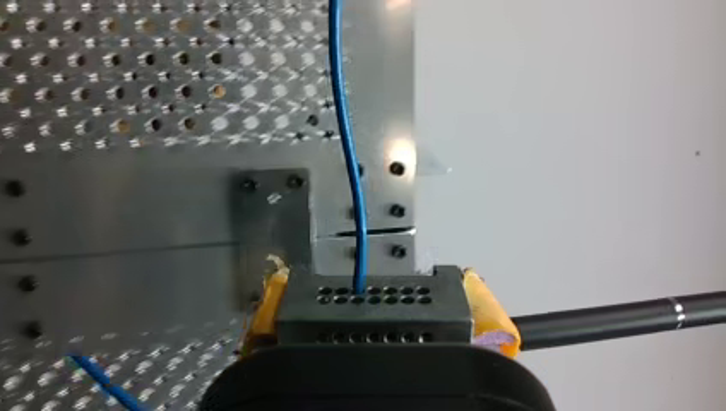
Q1. From the camera's viewpoint, is the surface at (238, 156) closer in than the surface at (593, 225)?
A1. yep

